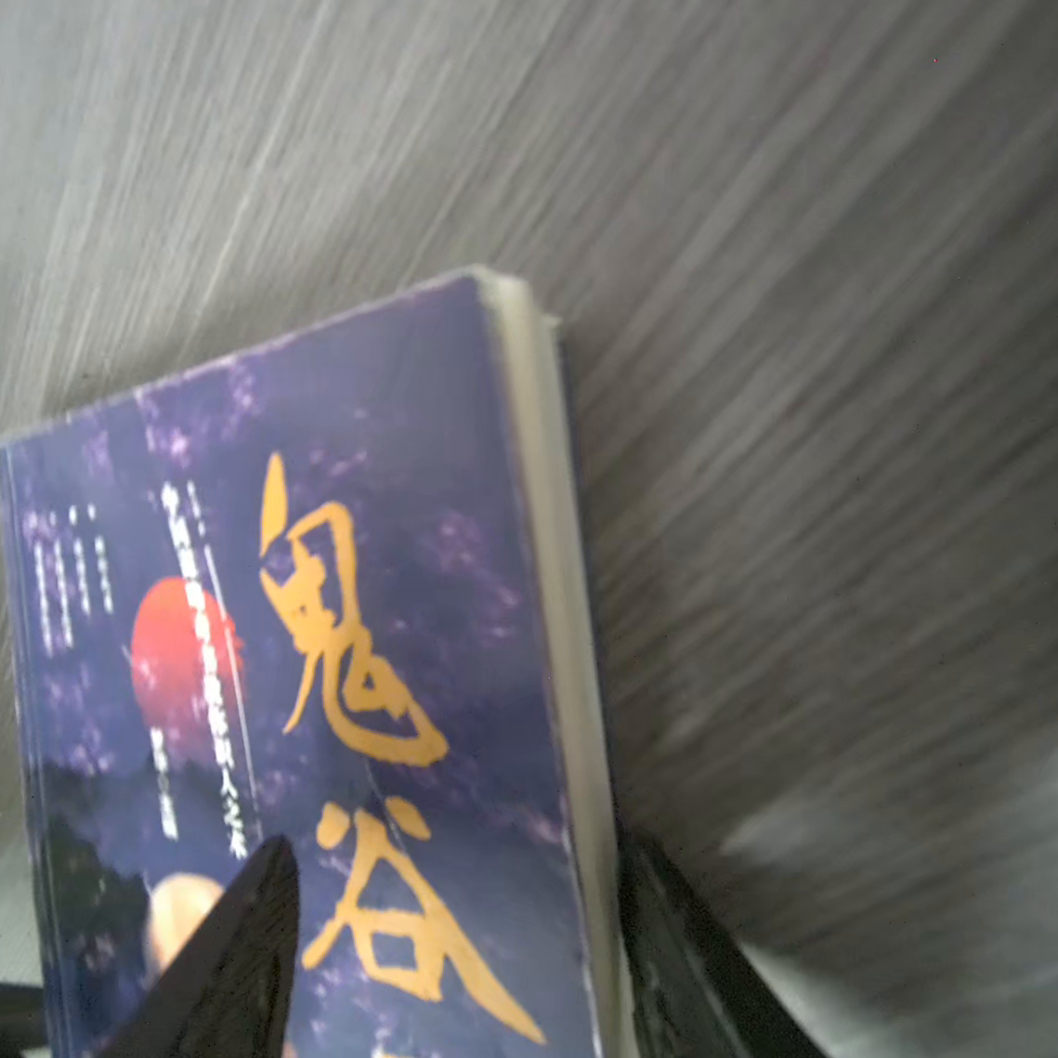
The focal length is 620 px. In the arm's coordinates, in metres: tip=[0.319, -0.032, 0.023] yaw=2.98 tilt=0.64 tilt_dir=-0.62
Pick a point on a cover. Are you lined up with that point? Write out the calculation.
Cover: pixel (384, 627)
Where the gripper would land, going straight down: (473, 869)
Error right in the picture ≈ -0.009 m
Error up in the picture ≈ 0.037 m
Picture right, in the arm's axes = (cos(yaw), sin(yaw)) = (cos(2.98), sin(2.98)) = (-0.987, 0.161)
Picture up, in the arm's axes = (-sin(yaw), cos(yaw)) = (-0.161, -0.987)
Move = error right × picture right + error up × picture up = -0.009 × (-0.987, 0.161) + 0.037 × (-0.161, -0.987) = (0.003, -0.038) m
New position = tip + move = (0.319, -0.032) + (0.003, -0.038) = (0.322, -0.070) m
Length of the move = √(0.003² + (-0.038)²) = 0.038 m
Lined up (within 0.02 m)? 0.038 ≥ 0.02, so no
